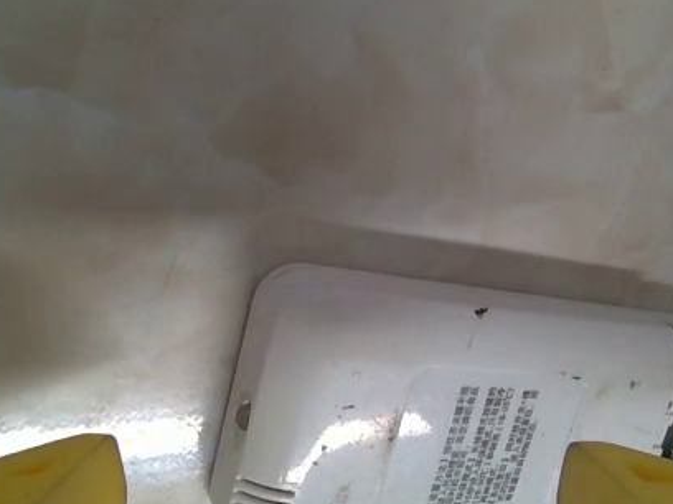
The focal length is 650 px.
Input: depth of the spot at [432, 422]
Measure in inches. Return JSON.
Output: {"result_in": 5}
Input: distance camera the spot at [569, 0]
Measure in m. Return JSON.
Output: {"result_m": 0.13}
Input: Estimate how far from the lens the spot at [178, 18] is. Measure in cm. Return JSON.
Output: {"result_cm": 10}
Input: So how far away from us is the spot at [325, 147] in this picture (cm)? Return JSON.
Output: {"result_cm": 12}
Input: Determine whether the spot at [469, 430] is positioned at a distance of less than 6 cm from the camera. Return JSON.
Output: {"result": false}
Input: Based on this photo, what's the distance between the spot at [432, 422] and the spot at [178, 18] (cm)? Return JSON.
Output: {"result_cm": 8}
